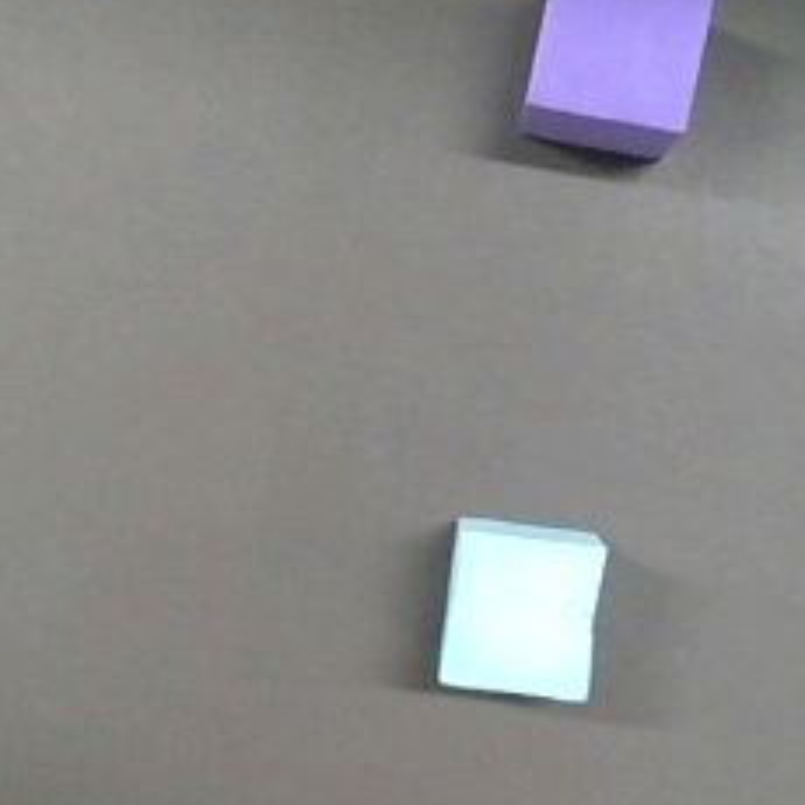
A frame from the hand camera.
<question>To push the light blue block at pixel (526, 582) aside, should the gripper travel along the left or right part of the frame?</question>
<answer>right</answer>
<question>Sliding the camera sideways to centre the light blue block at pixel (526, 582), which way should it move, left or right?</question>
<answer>right</answer>
